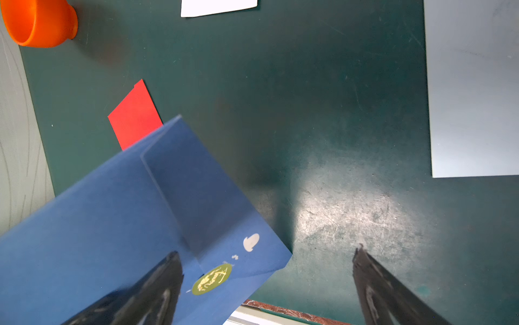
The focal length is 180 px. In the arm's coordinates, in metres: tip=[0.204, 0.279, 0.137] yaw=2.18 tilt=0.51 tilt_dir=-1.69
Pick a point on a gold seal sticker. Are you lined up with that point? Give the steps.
Gold seal sticker: pixel (217, 276)
Going straight down, the gripper lands at: (307, 192)
Error right in the image ~ -0.047 m
Error up in the image ~ -0.037 m
Image right, in the arm's axes = (cos(yaw), sin(yaw)) = (cos(2.18), sin(2.18)) = (-0.572, 0.820)
Image up, in the arm's axes = (-sin(yaw), cos(yaw)) = (-0.820, -0.572)
Move = error right * image right + error up * image up = -0.047 * (-0.572, 0.820) + (-0.037) * (-0.820, -0.572) = (0.057, -0.017) m
New position = tip + move = (0.204, 0.279) + (0.057, -0.017) = (0.261, 0.262) m
Distance to move = sqrt(0.057**2 + (-0.017)**2) = 0.059 m
Lined up (within 0.02 m)? 0.059 >= 0.02, so no
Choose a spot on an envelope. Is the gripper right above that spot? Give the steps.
Envelope: pixel (159, 202)
Going straight down, the gripper lands at: (307, 192)
Error right in the image ~ -0.040 m
Error up in the image ~ 0.033 m (measured in the arm's xy plane; from this camera angle, the point appears below the landing spot)
Image right, in the arm's axes = (cos(yaw), sin(yaw)) = (cos(2.18), sin(2.18)) = (-0.572, 0.820)
Image up, in the arm's axes = (-sin(yaw), cos(yaw)) = (-0.820, -0.572)
Move = error right * image right + error up * image up = -0.040 * (-0.572, 0.820) + 0.033 * (-0.820, -0.572) = (-0.004, -0.052) m
New position = tip + move = (0.204, 0.279) + (-0.004, -0.052) = (0.200, 0.227) m
Distance to move = sqrt((-0.004)**2 + (-0.052)**2) = 0.052 m
Lined up (within 0.02 m)? 0.052 >= 0.02, so no
